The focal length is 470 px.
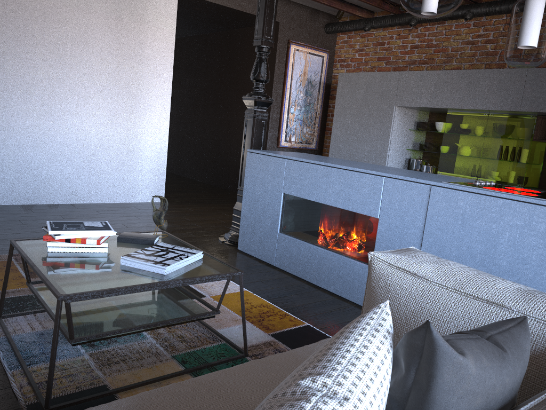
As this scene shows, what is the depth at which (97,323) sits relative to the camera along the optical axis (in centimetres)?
188

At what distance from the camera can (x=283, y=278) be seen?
3.32 meters

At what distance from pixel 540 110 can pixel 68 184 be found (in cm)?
467

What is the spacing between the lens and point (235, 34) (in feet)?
23.3

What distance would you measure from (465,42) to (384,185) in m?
3.63

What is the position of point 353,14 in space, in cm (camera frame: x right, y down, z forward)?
(107, -256, 627)

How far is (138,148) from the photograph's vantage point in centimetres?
542

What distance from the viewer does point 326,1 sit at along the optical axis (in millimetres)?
5899

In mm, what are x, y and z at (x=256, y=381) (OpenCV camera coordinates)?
(-42, 447, 1216)

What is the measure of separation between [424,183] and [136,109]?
3756 millimetres

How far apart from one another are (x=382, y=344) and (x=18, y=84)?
483cm

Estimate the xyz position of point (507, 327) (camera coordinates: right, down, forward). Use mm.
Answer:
(466, 237, 939)

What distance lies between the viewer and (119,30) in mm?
5030

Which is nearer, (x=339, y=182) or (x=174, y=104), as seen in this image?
(x=339, y=182)

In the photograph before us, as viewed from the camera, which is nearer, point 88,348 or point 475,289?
point 475,289

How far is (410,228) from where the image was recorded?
263 centimetres

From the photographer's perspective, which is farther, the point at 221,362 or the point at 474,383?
the point at 221,362

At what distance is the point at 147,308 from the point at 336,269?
138cm

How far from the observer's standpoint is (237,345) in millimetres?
2168

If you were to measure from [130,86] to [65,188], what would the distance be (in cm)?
132

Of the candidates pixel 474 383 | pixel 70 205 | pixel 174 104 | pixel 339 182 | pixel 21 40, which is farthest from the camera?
pixel 174 104

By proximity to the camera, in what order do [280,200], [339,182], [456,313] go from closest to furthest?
1. [456,313]
2. [339,182]
3. [280,200]

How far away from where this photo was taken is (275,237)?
3.53 m
